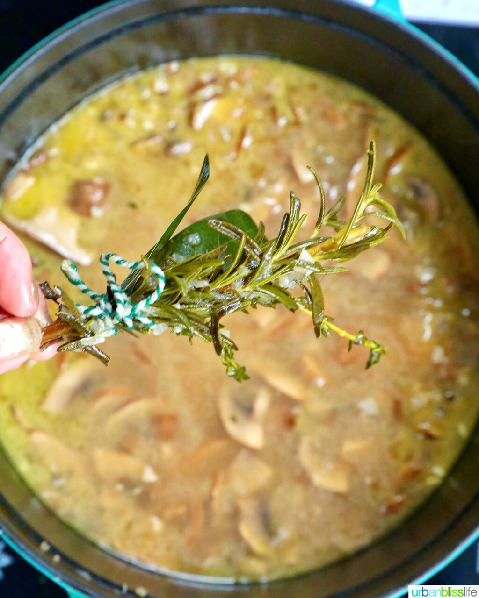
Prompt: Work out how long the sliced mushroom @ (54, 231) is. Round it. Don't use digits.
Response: Five centimetres

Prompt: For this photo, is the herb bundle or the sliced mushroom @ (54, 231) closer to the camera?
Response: The herb bundle

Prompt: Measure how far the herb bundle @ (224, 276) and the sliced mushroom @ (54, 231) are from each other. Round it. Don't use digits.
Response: Seventeen centimetres

